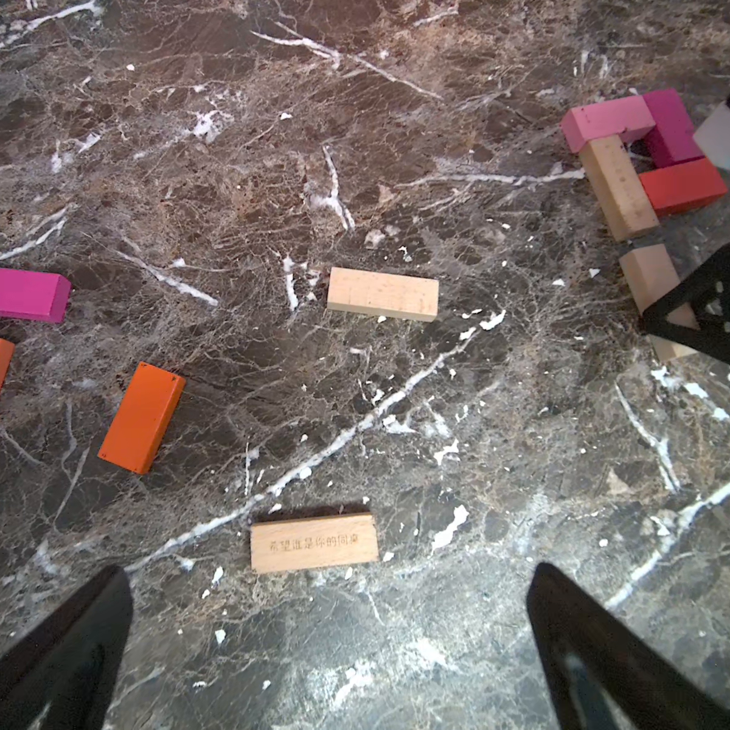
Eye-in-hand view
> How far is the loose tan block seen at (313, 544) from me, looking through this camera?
approx. 241mm
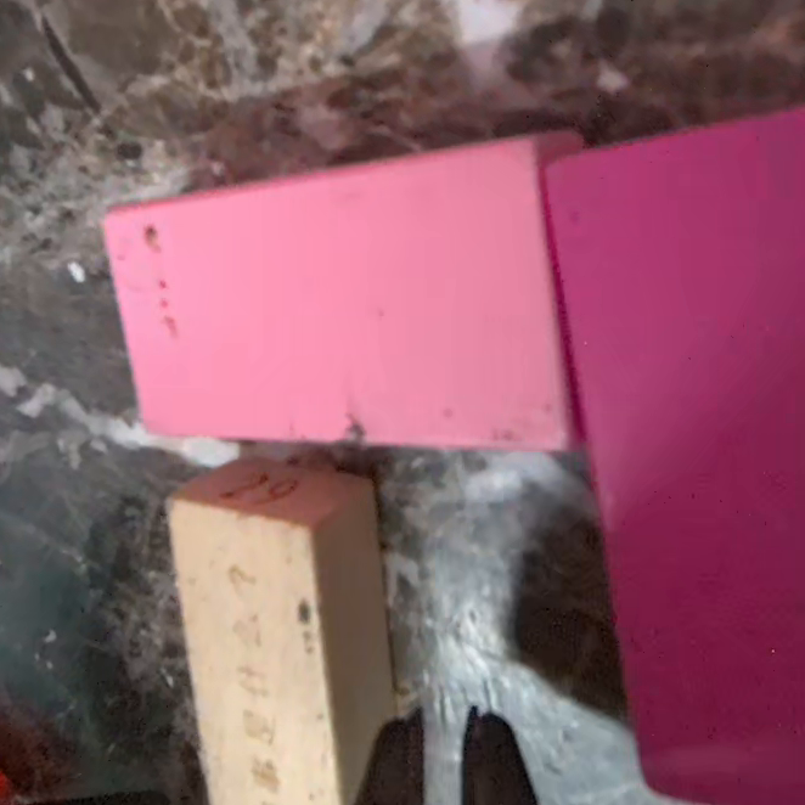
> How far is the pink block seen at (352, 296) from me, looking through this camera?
approx. 87mm
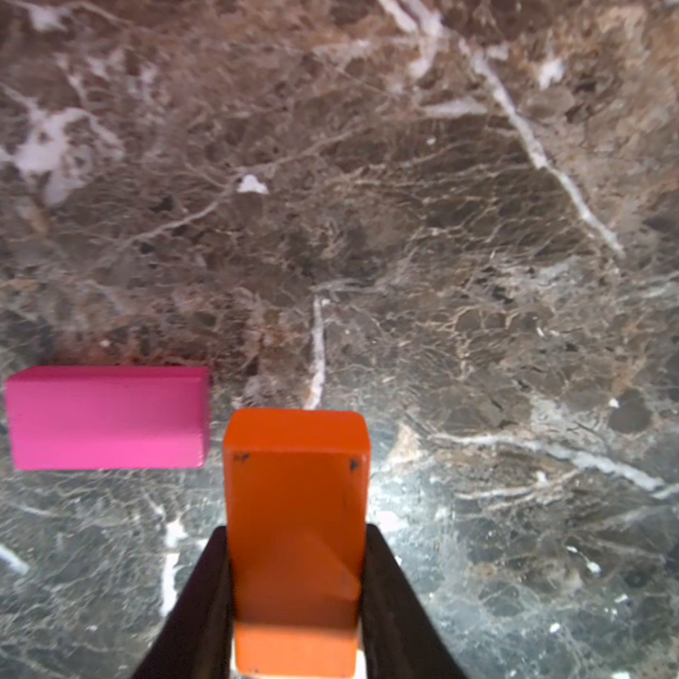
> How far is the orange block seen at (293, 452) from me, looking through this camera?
approx. 74mm
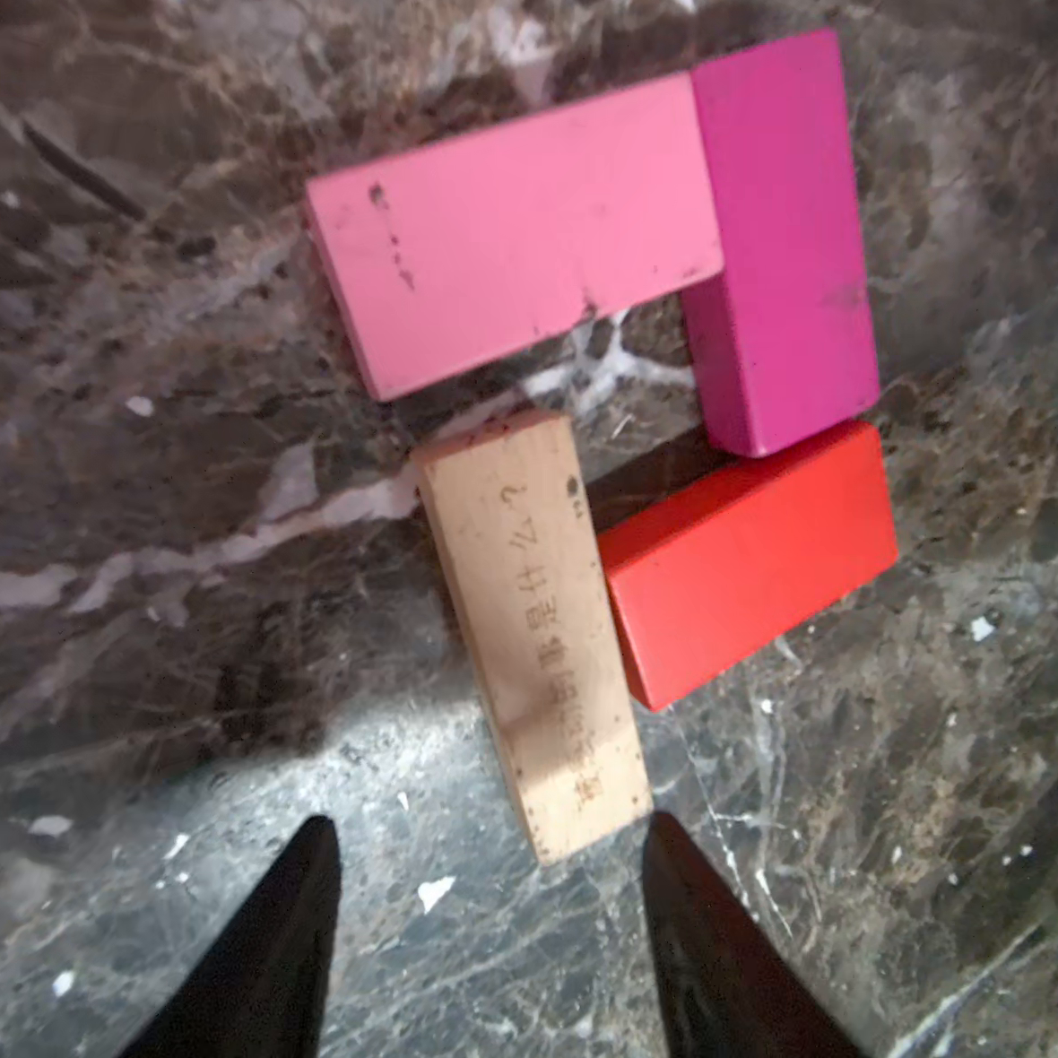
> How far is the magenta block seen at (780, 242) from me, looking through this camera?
approx. 101mm
